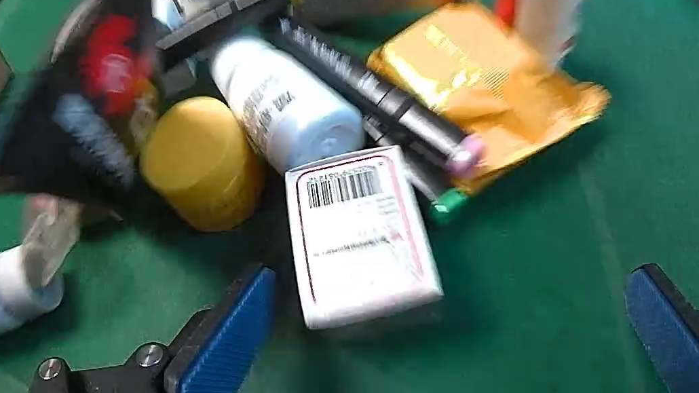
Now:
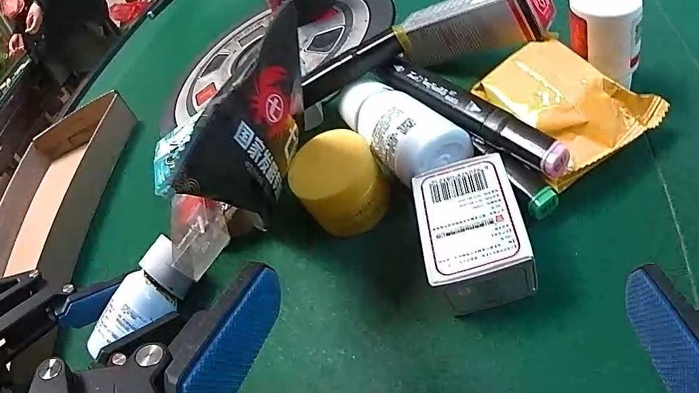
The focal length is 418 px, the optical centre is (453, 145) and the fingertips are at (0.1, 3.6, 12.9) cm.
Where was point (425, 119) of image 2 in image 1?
[308, 92]
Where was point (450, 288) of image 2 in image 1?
[329, 326]
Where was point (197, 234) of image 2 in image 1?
[44, 227]
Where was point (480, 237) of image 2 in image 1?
[370, 260]
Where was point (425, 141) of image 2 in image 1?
[306, 122]
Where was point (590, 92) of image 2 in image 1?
[513, 75]
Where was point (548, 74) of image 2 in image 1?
[464, 47]
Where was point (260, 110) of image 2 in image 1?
[94, 78]
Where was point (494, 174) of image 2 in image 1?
[390, 173]
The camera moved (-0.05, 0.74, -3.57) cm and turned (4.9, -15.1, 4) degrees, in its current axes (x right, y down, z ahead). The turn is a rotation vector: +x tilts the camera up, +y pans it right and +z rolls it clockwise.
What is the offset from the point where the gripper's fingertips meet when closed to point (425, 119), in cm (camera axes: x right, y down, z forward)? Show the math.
Same point in image 1: (308, 92)
Lens distortion: too large to triangulate
Depth ≈ 18.1 cm
Right of the camera = (x − centre x) × depth ÷ focal length = (425 − 453) × 18.1 ÷ 418 = -1.2 cm
Down from the camera = (y − centre y) × depth ÷ focal length = (119 − 145) × 18.1 ÷ 418 = -1.1 cm
Offset = (right, down, depth) − fingertips = (-1.2, -1.1, 18.1) − (0.1, 3.6, 12.9) = (-1.3, -4.7, 5.2) cm
Between the fingers? no
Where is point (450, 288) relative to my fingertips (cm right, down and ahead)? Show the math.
Same point in image 1: (329, 326)
Lens distortion: too large to triangulate
Depth ≈ 13.0 cm
Right of the camera ≈ -0.1 cm
Down from the camera ≈ 4.6 cm
Offset = (right, down, depth) − fingertips = (-0.1, 4.6, 13.0) − (0.1, 3.6, 12.9) = (-0.2, 1.0, 0.1) cm
Between the fingers? yes
